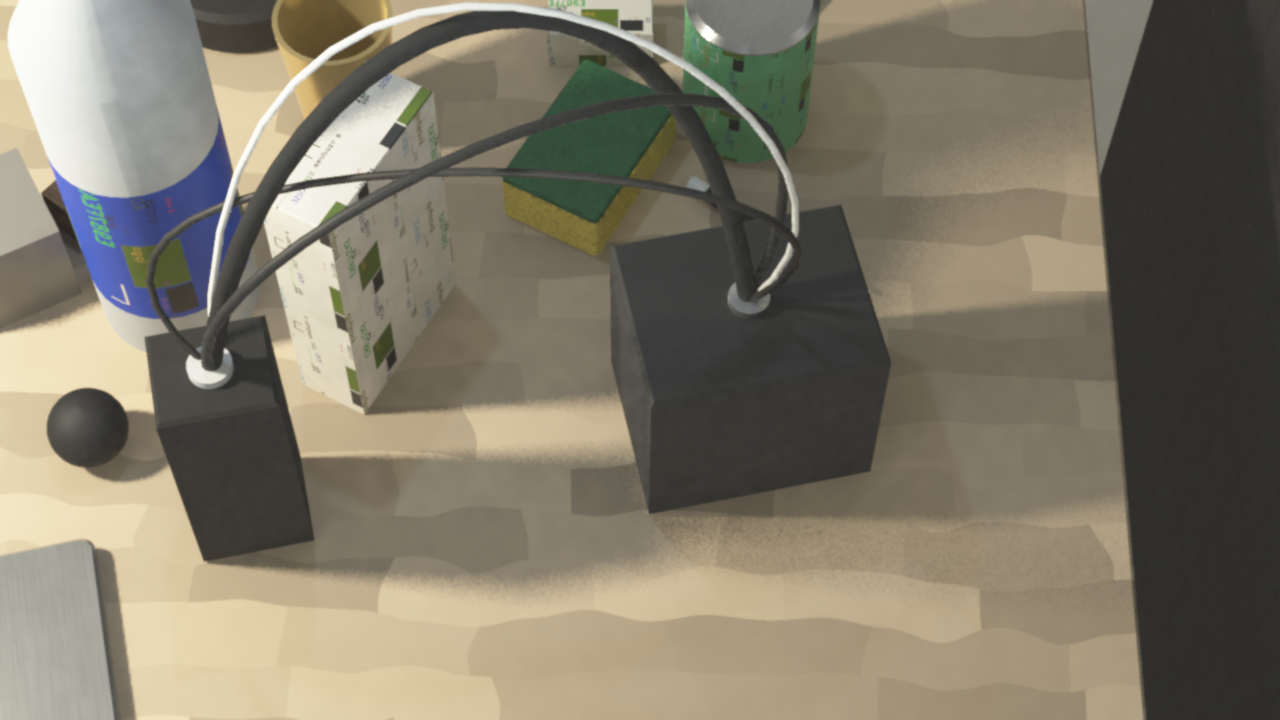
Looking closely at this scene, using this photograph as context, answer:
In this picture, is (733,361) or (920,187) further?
(920,187)

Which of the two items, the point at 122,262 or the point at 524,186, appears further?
the point at 524,186

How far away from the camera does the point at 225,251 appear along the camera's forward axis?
123.8 centimetres

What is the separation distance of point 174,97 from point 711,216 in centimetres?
34.9

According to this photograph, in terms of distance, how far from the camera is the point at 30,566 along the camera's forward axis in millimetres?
1212

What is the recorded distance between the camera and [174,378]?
1.113m

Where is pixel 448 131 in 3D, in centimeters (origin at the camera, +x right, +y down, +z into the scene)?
(-11.2, -13.4, 136.9)

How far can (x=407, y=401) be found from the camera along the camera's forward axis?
127.7 centimetres

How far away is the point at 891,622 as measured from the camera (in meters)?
1.211

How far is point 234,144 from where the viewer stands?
4.474 ft

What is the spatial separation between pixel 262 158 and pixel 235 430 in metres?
0.286

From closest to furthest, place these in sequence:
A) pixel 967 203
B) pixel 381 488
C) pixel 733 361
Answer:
pixel 733 361
pixel 381 488
pixel 967 203

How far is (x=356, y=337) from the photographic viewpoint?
1211 millimetres

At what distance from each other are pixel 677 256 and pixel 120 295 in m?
0.302

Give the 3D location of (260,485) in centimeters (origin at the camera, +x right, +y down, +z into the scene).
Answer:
(-19.0, 6.3, 116.8)

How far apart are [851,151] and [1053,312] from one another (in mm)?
154

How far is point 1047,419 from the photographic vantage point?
1.273m
